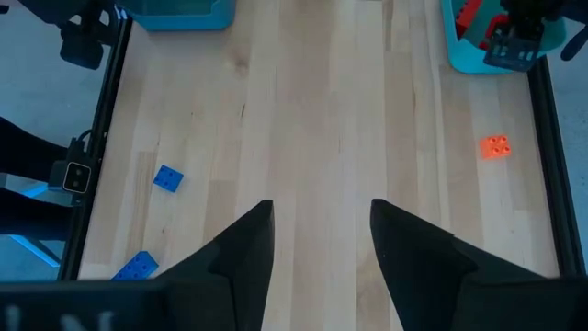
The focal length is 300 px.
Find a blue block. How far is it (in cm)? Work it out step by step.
Pixel: (168, 178)
Opposite edges: (158, 173), (178, 184)
Span in the image = √((178 - 158)² + (184 - 173)²) = 23 px
True span ≈ 3.6 cm
Distance from the camera = focal length × true span / span in the image = 300 × 3.6 / 23 = 47.0 cm
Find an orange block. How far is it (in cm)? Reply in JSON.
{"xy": [494, 147], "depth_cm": 46.3}
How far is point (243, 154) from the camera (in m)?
0.499
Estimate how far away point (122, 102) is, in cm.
53.4
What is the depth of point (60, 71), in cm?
146.4
